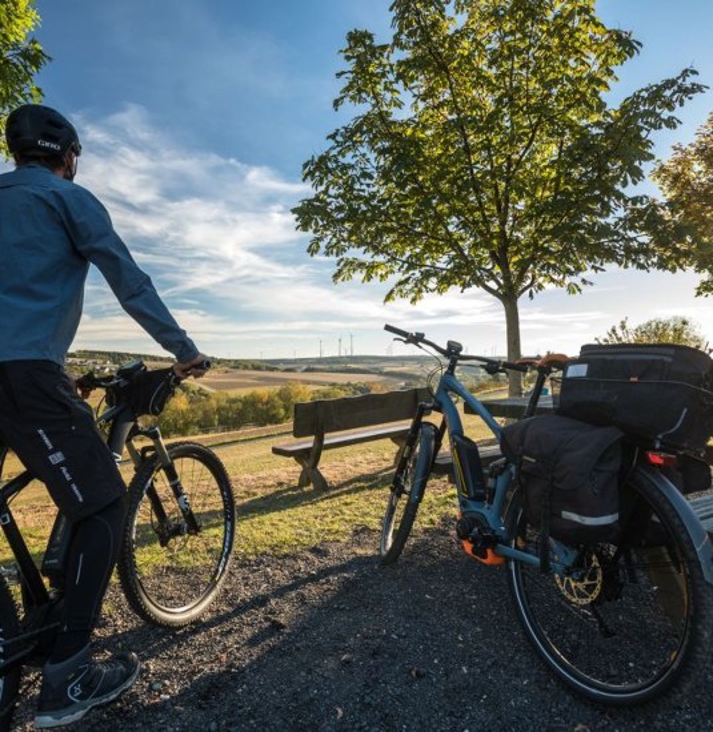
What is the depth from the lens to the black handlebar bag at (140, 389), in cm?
270.3
